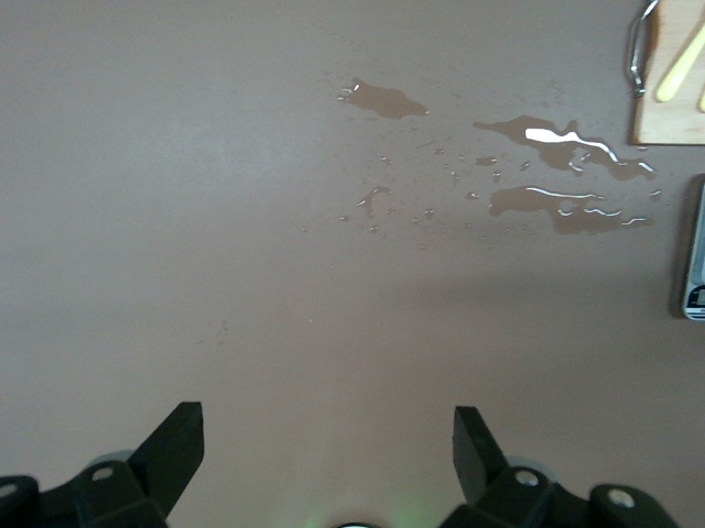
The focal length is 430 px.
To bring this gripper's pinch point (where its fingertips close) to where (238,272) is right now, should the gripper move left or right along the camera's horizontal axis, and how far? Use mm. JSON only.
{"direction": "left", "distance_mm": 159}

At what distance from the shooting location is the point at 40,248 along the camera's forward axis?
0.613 meters

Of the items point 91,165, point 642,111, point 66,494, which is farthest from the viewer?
point 91,165

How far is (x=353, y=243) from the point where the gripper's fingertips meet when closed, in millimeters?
448

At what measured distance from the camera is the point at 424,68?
55.1cm

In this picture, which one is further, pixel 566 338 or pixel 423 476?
pixel 423 476

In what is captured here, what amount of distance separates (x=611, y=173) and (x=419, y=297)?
310 mm

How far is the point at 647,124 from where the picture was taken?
54.6 cm

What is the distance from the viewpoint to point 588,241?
593 mm

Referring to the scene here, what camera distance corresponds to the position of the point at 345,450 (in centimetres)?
67.1

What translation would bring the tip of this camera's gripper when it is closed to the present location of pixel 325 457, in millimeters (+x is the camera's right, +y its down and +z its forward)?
(-38, 237, 510)

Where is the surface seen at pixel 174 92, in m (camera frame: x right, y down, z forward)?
(-0.241, -0.234, 0.564)

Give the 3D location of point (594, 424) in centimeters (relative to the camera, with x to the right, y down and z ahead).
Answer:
(36.7, 23.9, 65.2)

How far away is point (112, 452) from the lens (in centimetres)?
67.4

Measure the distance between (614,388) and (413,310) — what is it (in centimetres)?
32.9

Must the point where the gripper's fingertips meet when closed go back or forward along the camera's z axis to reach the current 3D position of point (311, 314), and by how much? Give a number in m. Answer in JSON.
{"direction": "forward", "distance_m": 0.461}

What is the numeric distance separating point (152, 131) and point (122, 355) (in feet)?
1.104

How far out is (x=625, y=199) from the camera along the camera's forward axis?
1.903 ft

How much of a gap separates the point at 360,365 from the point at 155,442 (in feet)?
1.749

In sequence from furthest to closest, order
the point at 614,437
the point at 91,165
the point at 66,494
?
the point at 614,437
the point at 91,165
the point at 66,494

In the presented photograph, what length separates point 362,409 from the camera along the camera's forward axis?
655mm

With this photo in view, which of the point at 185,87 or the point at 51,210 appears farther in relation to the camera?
the point at 51,210

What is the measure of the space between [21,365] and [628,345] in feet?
3.014

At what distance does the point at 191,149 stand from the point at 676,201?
66.8cm

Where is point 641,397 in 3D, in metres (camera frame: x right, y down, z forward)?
(0.433, 0.196, 0.641)

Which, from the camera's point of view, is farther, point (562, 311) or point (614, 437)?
point (614, 437)

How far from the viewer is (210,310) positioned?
627mm
